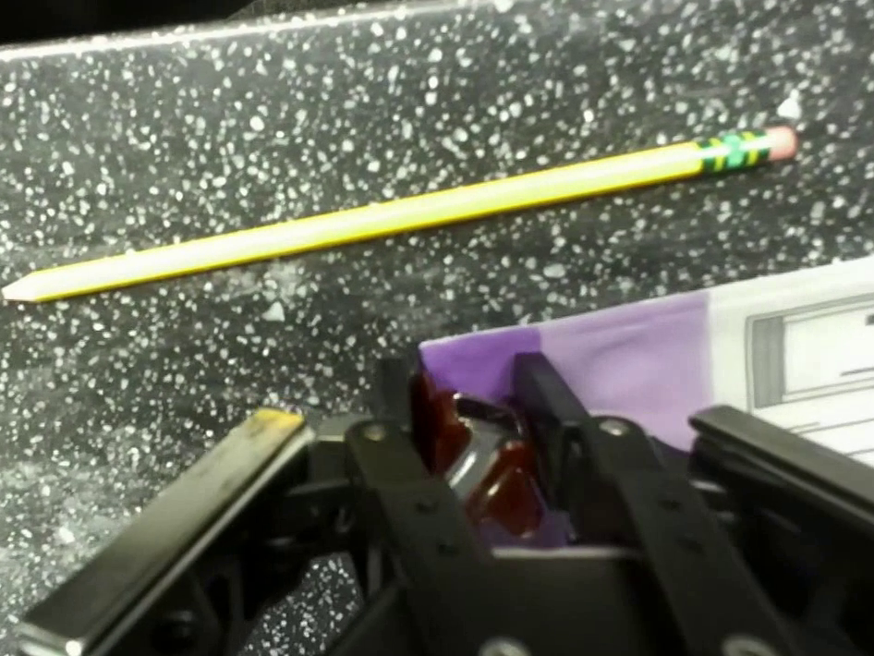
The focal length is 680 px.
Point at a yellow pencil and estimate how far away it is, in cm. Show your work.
Location: (735, 151)
Edges: (3, 291), (796, 139)
Size in the image = √((796 − 3)² + (291 − 139)²) = 807 px
Real size ≈ 19.3 cm
Depth = focal length × real size / size in the image = 680 × 19.3 / 807 = 16.3 cm
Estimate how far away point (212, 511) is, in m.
0.10
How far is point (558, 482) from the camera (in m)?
0.12
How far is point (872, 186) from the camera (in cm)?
15.7
